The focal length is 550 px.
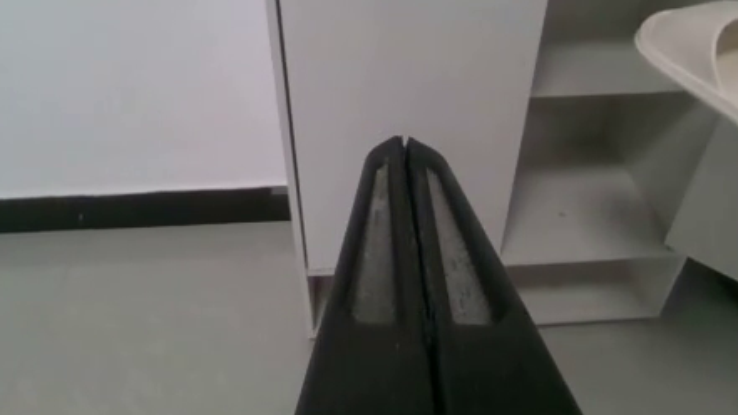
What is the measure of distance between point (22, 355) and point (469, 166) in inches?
21.34

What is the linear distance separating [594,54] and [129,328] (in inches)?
23.77

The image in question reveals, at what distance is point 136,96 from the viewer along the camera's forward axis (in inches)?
25.34

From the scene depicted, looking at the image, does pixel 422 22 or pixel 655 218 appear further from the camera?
pixel 655 218

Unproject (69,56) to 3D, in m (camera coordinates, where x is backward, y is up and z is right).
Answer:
(-0.608, 0.174, -0.345)

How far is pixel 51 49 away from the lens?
1.976 feet

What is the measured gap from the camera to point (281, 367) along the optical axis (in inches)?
24.27

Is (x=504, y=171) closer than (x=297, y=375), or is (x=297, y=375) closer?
(x=504, y=171)

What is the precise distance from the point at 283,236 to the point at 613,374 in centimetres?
43.7

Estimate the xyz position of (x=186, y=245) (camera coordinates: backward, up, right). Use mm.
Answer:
(-729, -50, -246)

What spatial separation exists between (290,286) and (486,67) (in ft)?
1.272

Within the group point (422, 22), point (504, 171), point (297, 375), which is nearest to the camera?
point (422, 22)

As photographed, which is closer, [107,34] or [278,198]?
[107,34]

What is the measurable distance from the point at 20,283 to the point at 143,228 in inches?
6.29

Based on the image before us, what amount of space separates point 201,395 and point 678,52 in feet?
1.774

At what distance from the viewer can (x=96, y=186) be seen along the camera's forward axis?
28.05 inches

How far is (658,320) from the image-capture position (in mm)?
683

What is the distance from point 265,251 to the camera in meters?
0.724

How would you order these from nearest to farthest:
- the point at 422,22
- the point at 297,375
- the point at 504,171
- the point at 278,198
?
the point at 422,22 → the point at 504,171 → the point at 297,375 → the point at 278,198

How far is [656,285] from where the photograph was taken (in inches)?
26.04

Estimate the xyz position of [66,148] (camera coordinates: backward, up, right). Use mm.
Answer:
(-676, 75, -385)

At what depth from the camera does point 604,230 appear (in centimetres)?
61.5

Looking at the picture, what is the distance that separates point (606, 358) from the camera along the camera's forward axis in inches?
25.35
